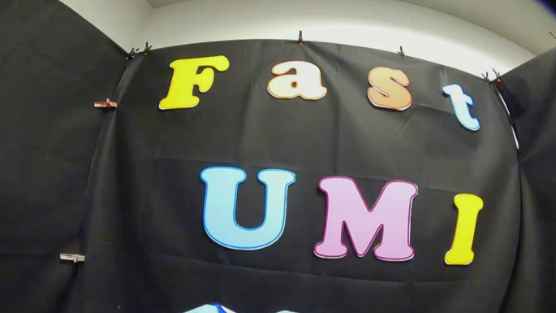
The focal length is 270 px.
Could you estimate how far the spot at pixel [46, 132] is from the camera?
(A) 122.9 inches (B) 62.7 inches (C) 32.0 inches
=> C
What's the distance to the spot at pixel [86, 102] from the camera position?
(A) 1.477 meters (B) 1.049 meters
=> B
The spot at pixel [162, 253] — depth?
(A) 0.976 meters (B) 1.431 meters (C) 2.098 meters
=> A
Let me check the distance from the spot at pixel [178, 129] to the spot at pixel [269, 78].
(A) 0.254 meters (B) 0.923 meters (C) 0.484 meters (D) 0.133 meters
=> C
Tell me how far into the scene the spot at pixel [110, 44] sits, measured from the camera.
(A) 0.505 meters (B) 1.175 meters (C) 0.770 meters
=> B
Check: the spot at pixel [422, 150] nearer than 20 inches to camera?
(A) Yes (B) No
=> B
